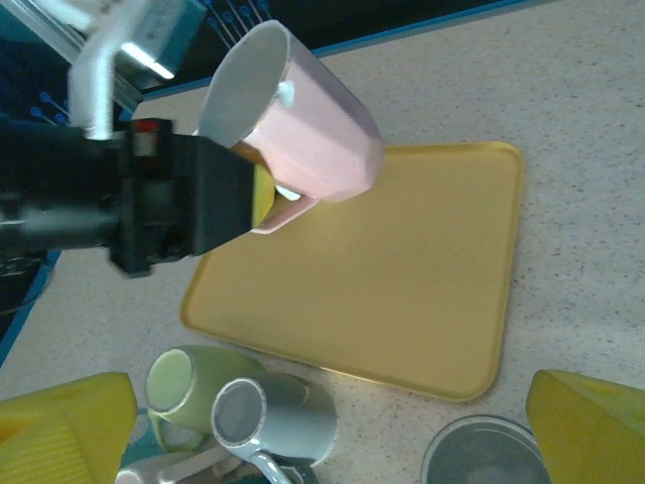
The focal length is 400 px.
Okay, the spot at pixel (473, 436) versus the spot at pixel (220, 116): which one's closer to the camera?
The spot at pixel (473, 436)
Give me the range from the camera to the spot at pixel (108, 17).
16.6 centimetres
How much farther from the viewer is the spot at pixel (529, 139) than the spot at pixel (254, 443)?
12.2 centimetres
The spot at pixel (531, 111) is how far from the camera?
42.7 centimetres
